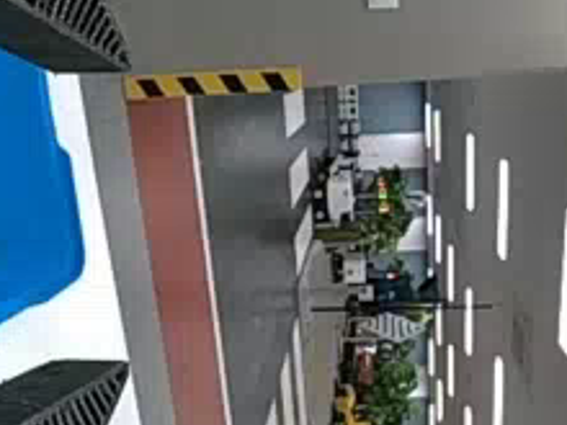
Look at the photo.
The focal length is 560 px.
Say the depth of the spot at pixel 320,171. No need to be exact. It's roughly 425 in from the lens.
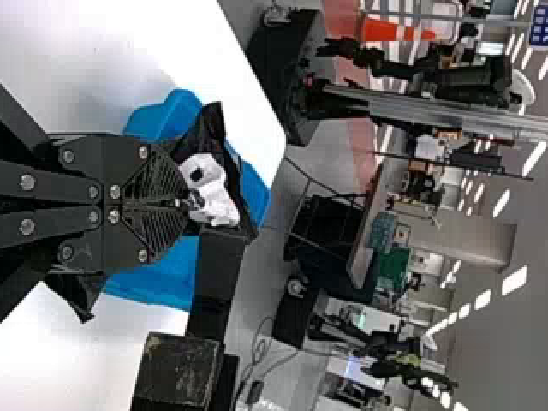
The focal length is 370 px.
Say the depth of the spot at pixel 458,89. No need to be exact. It's roughly 65 in from the lens.
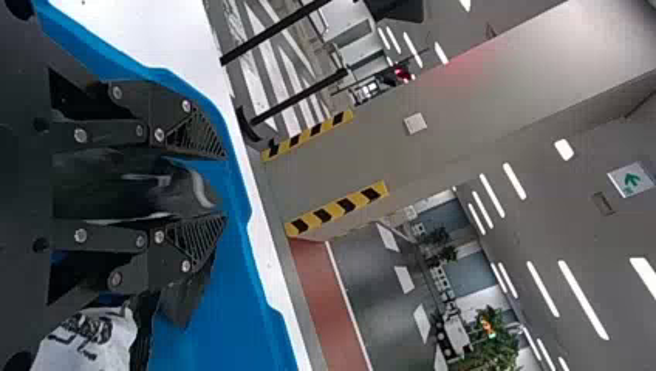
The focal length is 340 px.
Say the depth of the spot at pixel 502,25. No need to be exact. It's roughly 152 in from the lens.
